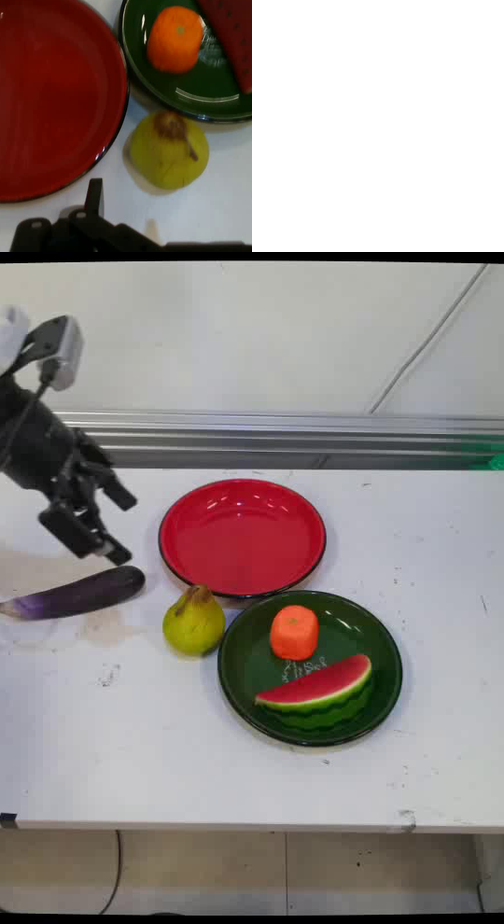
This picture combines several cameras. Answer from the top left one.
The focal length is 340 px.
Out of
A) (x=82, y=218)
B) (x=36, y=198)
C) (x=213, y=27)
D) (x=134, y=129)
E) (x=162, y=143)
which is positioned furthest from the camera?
(x=213, y=27)

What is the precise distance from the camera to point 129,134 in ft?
1.269

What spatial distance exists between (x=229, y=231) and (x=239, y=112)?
126 millimetres

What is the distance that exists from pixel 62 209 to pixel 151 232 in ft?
0.315

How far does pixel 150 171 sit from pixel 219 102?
5.09 inches

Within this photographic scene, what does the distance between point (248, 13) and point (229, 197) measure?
0.207 meters

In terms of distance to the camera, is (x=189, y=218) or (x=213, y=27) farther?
(x=213, y=27)

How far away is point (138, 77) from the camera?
1.231 feet

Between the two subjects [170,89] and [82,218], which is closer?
[82,218]

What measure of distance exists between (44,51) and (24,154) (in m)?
0.126

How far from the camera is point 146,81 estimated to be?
0.375 metres

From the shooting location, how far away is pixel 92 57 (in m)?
0.397

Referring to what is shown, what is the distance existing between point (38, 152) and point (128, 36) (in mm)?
169

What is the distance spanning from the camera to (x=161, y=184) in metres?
0.335

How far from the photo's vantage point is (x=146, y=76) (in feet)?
1.278

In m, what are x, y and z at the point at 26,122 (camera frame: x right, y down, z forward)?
(-0.111, -0.003, 0.381)

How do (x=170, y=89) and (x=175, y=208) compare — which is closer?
(x=175, y=208)

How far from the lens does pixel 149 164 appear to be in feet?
1.068

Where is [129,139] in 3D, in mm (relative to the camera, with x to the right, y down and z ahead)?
(4, 15, 385)

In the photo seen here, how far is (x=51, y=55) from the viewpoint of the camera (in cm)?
40.5

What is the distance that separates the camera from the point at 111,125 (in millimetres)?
357

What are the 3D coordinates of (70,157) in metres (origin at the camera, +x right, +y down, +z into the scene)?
(-0.060, 0.035, 0.367)

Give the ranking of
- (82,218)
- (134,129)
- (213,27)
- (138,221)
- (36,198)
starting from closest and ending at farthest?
(82,218)
(36,198)
(138,221)
(134,129)
(213,27)
